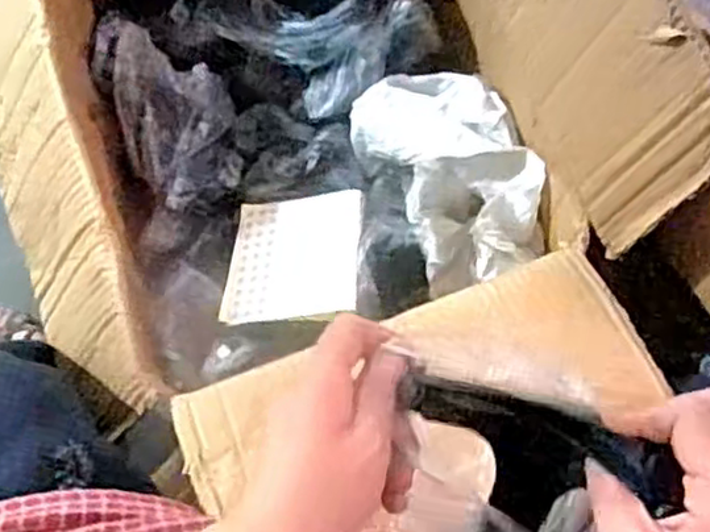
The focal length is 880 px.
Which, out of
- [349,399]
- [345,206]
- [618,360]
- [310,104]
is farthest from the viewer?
[310,104]

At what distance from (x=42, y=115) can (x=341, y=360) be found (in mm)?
438

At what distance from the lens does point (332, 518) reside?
15.63 inches

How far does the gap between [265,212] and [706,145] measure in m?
0.393

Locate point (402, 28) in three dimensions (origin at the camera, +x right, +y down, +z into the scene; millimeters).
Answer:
(46, -228, 845)

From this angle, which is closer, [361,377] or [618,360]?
[361,377]

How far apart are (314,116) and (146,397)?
349 millimetres

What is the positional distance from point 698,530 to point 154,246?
0.582 meters

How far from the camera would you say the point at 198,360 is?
29.50 inches

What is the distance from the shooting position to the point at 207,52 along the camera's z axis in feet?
2.878

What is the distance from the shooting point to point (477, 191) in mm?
803

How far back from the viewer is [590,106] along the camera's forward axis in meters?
0.656

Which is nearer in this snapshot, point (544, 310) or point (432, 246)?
point (544, 310)

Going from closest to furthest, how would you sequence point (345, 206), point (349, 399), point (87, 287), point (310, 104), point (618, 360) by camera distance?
1. point (349, 399)
2. point (618, 360)
3. point (87, 287)
4. point (345, 206)
5. point (310, 104)

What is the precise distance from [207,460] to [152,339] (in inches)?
8.22

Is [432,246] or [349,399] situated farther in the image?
[432,246]

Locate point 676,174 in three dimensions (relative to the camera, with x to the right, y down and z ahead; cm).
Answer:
(21.6, -6.2, 58.9)

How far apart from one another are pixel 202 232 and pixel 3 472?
34.3 cm

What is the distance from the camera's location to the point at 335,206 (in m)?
0.791

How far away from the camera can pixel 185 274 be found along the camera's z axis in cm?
75.7

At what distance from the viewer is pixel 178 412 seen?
0.627 m

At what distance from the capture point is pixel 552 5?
0.674 meters

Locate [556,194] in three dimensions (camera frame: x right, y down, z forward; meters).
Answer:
(0.170, -0.061, 0.742)
